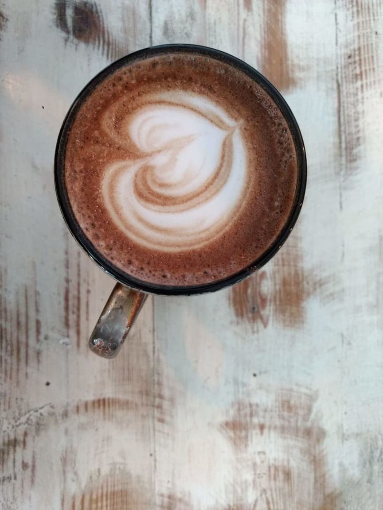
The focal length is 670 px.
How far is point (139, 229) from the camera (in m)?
0.24
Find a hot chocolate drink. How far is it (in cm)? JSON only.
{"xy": [181, 170], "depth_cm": 24.4}
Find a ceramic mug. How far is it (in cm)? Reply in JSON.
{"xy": [134, 287], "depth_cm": 23.4}
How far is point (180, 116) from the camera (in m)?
0.24
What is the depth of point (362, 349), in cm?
29.0
